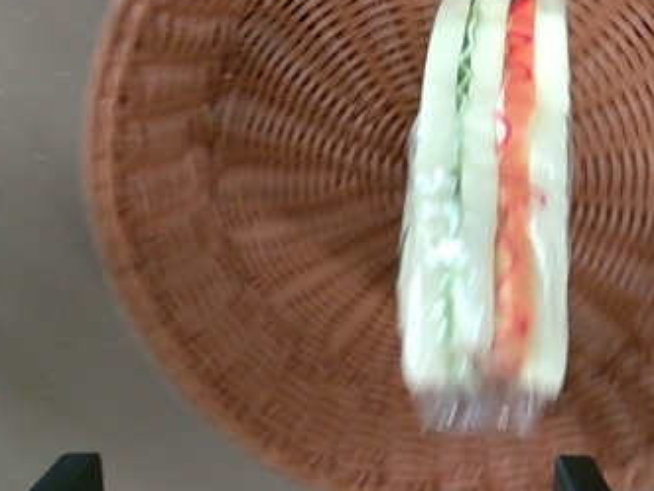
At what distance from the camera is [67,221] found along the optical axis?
390mm

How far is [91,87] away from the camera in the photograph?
305 millimetres

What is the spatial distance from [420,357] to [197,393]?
0.14 meters

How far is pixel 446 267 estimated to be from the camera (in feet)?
0.76

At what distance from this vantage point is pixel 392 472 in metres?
0.34

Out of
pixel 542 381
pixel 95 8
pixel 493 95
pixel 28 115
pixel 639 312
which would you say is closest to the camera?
pixel 542 381

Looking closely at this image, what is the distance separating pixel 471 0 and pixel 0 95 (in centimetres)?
23.0

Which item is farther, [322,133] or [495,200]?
[322,133]

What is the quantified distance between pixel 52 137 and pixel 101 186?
7.4 cm

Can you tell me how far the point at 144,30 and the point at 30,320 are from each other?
0.618 feet

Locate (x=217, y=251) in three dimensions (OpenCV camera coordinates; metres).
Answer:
(-0.050, 0.002, 0.358)

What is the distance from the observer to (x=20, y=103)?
37.4 cm

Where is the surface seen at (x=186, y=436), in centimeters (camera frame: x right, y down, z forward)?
(-7.4, 10.2, 41.8)

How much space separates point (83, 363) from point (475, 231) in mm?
261

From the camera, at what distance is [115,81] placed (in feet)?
1.00

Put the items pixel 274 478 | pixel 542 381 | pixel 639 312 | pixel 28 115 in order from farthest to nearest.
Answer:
pixel 274 478, pixel 28 115, pixel 639 312, pixel 542 381

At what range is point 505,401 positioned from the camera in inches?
8.98

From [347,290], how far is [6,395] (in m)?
0.21

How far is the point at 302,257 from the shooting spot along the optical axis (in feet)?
1.16

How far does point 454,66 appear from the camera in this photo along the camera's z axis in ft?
0.86

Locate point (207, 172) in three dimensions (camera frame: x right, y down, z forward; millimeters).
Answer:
(-53, -33, 350)

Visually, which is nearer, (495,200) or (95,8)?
(495,200)
